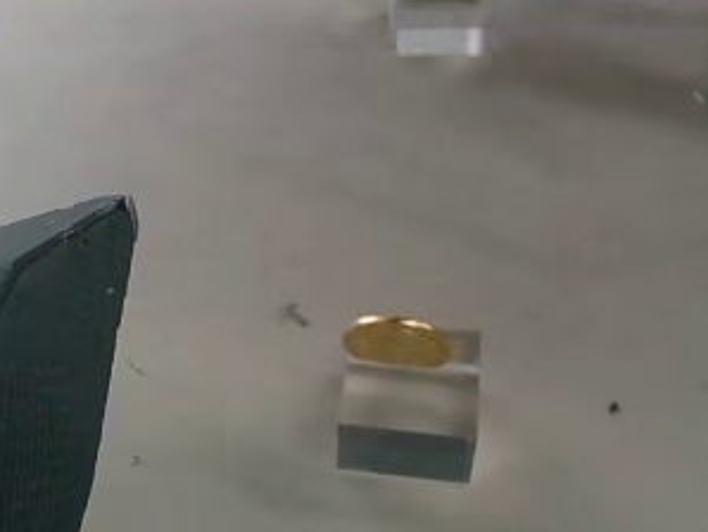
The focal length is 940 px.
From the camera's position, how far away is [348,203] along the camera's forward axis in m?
0.26

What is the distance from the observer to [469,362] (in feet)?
0.69

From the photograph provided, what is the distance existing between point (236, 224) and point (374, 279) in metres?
0.04

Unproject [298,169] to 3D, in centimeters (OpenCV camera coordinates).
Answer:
(-1.6, -2.8, 27.0)

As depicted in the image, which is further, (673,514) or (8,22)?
(8,22)

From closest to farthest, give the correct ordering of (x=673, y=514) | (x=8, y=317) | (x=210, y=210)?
(x=8, y=317) < (x=673, y=514) < (x=210, y=210)

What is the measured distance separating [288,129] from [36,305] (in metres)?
0.21

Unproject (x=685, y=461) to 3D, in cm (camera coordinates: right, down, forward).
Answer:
(7.2, 4.2, 20.5)

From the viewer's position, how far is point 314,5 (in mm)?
331

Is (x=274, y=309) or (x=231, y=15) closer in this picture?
(x=274, y=309)

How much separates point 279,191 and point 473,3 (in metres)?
0.10

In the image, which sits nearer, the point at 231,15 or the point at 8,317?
the point at 8,317

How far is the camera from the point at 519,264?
24.6cm

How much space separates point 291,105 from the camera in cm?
29.1

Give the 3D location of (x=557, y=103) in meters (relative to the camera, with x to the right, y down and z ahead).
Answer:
(0.065, -0.052, 0.296)

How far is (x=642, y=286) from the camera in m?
0.24

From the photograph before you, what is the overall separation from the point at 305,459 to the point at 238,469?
0.01 metres

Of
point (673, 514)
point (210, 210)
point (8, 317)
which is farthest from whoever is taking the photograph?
point (210, 210)

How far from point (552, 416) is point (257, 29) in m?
0.18

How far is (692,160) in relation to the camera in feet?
0.92

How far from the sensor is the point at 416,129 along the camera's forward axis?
28.5 cm

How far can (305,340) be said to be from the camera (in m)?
0.23

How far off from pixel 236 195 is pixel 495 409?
96 mm
